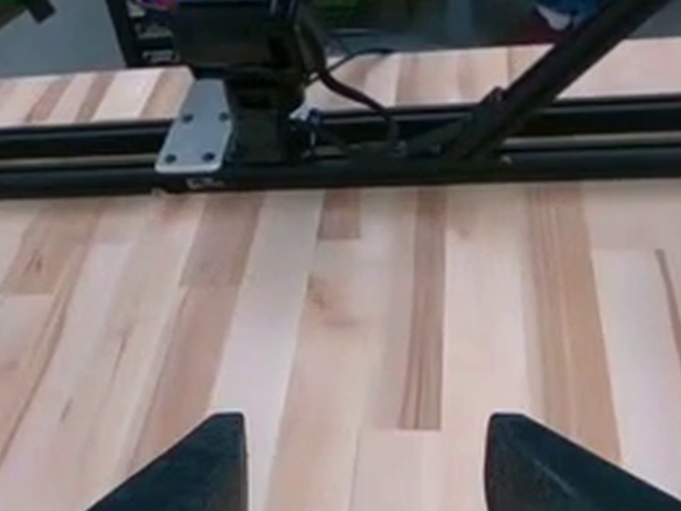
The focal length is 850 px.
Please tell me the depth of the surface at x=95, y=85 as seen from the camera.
77.1 cm
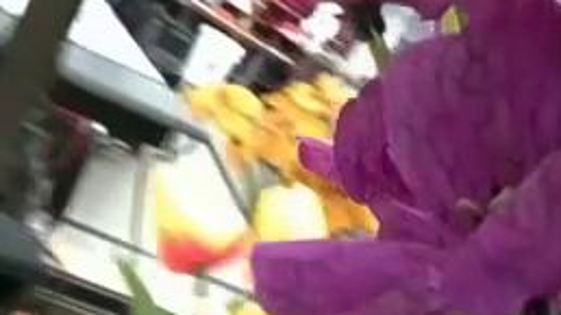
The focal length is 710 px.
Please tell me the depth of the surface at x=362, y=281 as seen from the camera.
8.8 cm
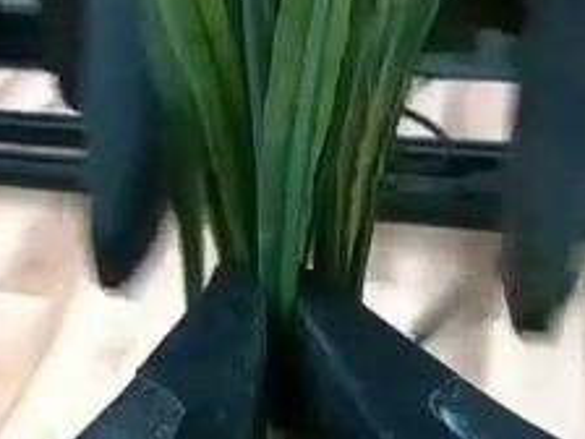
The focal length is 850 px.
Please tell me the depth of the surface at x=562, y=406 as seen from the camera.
44.5 cm
